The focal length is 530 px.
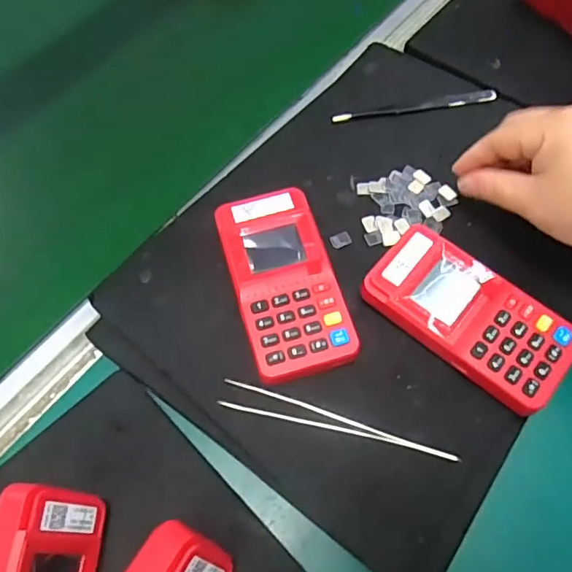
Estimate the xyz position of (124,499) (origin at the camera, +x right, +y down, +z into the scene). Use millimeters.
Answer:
(-91, 120, 300)

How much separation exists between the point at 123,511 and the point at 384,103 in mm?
336

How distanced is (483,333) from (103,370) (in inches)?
9.21

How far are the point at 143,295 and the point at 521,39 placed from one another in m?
0.391

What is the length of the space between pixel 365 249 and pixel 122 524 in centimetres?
22.1

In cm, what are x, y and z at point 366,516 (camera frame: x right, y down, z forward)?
(4.4, 12.6, 29.1)

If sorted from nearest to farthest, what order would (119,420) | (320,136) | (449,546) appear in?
1. (449,546)
2. (119,420)
3. (320,136)

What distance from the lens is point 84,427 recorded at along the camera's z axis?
314mm

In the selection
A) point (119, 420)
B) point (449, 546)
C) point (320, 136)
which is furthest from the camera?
point (320, 136)

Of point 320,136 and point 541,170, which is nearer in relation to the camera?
point 541,170

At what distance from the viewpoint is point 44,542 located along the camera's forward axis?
0.243 m

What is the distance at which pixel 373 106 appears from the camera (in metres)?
0.409

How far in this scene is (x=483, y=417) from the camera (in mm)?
309

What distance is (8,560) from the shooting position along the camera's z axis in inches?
8.98

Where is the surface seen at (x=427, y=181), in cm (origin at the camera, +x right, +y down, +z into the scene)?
(10.1, -7.5, 37.9)

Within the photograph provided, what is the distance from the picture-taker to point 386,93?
41.9cm

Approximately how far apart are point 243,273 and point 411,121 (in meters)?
0.188

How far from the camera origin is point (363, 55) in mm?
452

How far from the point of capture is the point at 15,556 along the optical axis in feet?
0.751

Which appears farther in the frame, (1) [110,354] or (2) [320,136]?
(2) [320,136]

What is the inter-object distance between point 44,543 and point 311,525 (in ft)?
0.449

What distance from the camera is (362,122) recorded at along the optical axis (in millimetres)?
403

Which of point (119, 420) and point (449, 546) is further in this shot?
point (119, 420)
